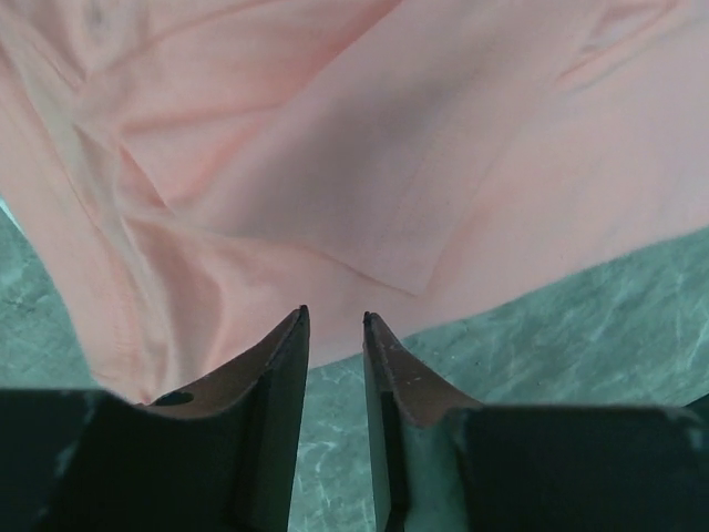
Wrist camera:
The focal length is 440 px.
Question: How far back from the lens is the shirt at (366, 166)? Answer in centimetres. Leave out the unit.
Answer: 18.4

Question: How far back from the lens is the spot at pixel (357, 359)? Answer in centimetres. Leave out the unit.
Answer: 22.4

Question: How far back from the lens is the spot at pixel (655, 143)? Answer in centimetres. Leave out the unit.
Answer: 19.9

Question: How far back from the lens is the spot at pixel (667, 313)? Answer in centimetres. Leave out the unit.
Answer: 24.2

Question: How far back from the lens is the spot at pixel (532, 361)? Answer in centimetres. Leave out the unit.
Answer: 24.2

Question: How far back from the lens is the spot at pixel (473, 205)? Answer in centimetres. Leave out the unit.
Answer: 19.8

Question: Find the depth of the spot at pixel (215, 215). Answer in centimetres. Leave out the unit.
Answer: 18.3

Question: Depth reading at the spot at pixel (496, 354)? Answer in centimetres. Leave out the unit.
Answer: 23.6

